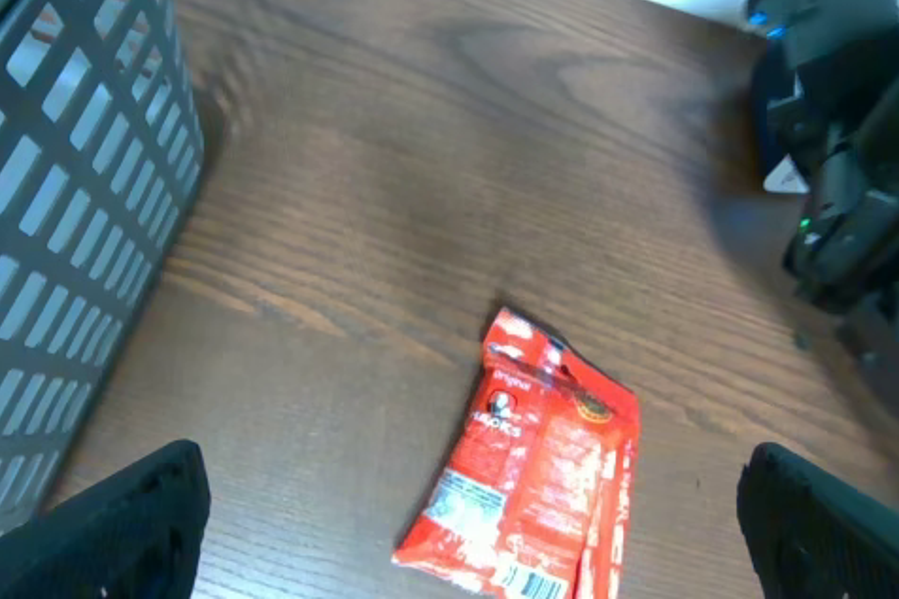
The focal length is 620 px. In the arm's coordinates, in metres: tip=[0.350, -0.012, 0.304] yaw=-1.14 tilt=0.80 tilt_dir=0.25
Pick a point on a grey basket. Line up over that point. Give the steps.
Grey basket: at (34, 142)
Where the gripper would land: (376, 470)
Offset right in the picture ≈ -0.127 m
Offset up in the picture ≈ 0.102 m
Picture right, in the arm's axes = (cos(yaw), sin(yaw)) = (cos(-1.14), sin(-1.14)) = (0.418, -0.909)
Picture up, in the arm's axes = (-sin(yaw), cos(yaw)) = (0.909, 0.418)
Move = offset right · picture right + offset up · picture up = -0.127 · (0.418, -0.909) + 0.102 · (0.909, 0.418) = (0.040, 0.158) m
Target = tip + move = (0.350, -0.012) + (0.040, 0.158) = (0.390, 0.146) m
Distance to move = √(0.040² + 0.158²) = 0.163 m
Lined up to begin with (within 0.02 m)? 0.163 ≥ 0.02, so no
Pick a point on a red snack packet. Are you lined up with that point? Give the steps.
Red snack packet: at (522, 526)
Where the gripper would land: (376, 470)
Offset right in the picture ≈ 0.086 m
Offset up in the picture ≈ -0.031 m
Picture right, in the arm's axes = (cos(yaw), sin(yaw)) = (cos(-1.14), sin(-1.14)) = (0.418, -0.909)
Picture up, in the arm's axes = (-sin(yaw), cos(yaw)) = (0.909, 0.418)
Move = offset right · picture right + offset up · picture up = 0.086 · (0.418, -0.909) + (-0.031) · (0.909, 0.418) = (0.008, -0.091) m
Target = tip + move = (0.350, -0.012) + (0.008, -0.091) = (0.358, -0.103) m
Distance to move = √(0.008² + (-0.091)²) = 0.091 m
Lined up (within 0.02 m)? 0.091 ≥ 0.02, so no
